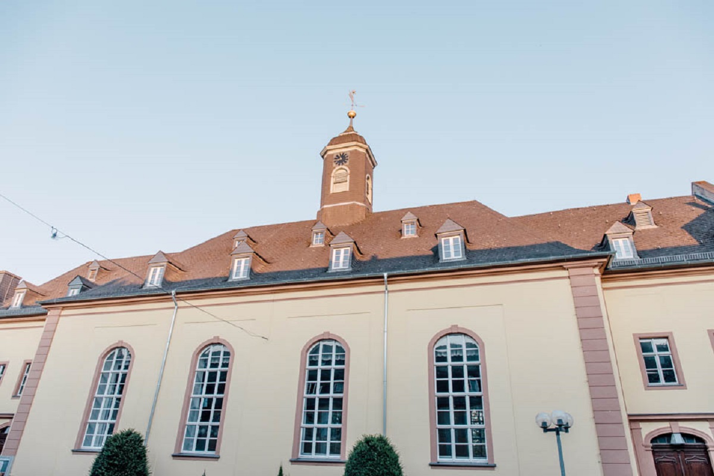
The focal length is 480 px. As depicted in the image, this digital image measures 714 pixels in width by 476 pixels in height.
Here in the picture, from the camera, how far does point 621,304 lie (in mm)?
14398

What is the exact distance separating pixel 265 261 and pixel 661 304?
13.0 m

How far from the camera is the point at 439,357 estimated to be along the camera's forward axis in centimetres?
1372

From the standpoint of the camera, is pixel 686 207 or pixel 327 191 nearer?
pixel 686 207

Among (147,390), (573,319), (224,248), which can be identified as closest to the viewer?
(573,319)

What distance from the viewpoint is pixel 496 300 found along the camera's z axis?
13812 millimetres

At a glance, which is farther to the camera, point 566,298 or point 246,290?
point 246,290

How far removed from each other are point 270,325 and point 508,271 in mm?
7655

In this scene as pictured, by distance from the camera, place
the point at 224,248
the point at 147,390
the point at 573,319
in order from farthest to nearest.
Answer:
1. the point at 224,248
2. the point at 147,390
3. the point at 573,319

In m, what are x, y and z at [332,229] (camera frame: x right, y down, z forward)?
(-1.02, -0.34, 20.30)

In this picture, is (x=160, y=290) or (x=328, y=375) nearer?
(x=328, y=375)

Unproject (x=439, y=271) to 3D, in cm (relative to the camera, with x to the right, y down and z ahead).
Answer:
(247, 101, 1442)

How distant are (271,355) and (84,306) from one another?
861 centimetres

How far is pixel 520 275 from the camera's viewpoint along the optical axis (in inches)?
546

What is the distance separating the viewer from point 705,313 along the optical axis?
13500mm

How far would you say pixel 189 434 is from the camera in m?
15.0

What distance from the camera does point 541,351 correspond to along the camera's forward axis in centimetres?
1274

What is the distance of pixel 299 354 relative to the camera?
14.9 meters

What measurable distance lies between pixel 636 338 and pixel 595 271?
2.44m

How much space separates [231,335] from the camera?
15945mm

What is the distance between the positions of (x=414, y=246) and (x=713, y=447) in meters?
9.72

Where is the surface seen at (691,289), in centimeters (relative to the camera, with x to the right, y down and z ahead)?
(965, 148, 1388)

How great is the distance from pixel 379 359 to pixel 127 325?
31.9ft
